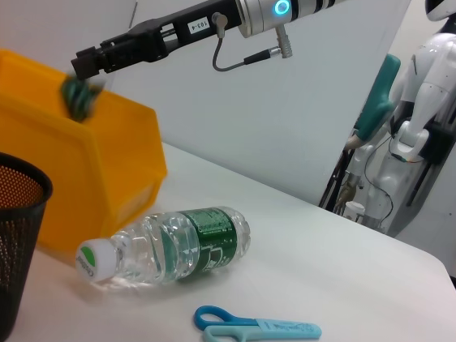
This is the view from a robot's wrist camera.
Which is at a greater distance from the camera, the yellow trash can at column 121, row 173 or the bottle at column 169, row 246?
yellow trash can
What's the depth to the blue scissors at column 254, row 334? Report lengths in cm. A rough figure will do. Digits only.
41
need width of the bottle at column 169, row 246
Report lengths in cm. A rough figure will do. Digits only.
6
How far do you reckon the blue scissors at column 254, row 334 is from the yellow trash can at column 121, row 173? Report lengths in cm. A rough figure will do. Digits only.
22
